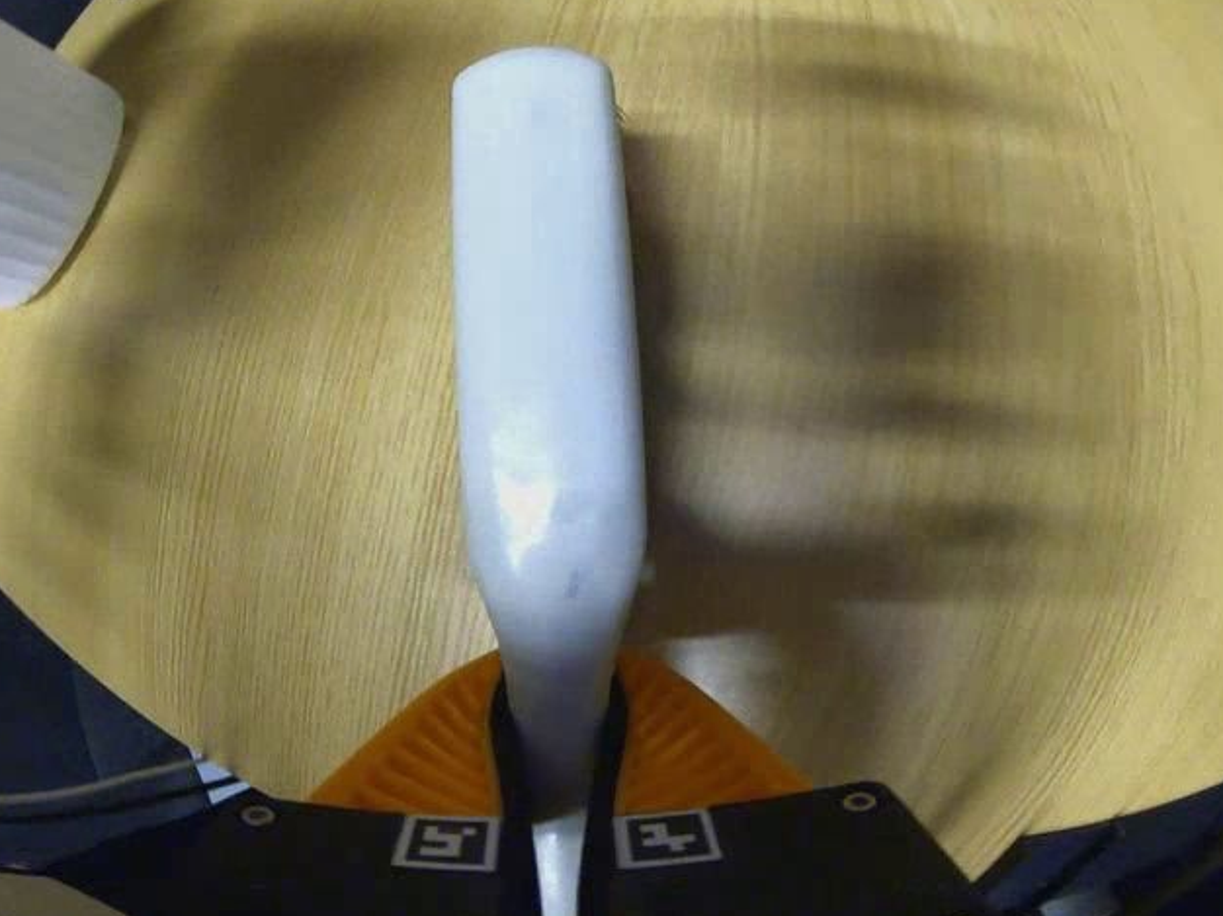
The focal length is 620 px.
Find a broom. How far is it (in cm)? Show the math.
Position in the image: (548, 344)
Endpoints: (464, 516), (646, 505)
Size in pixels = sqrt((646 - 464)^2 + (516 - 505)^2) = 182 px
Actual size: about 3.0 cm
Distance = focal length * actual size / size in pixels = 620 * 3.0 / 182 = 10.2 cm
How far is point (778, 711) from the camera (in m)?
0.14
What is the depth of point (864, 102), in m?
0.15
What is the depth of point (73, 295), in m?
0.24
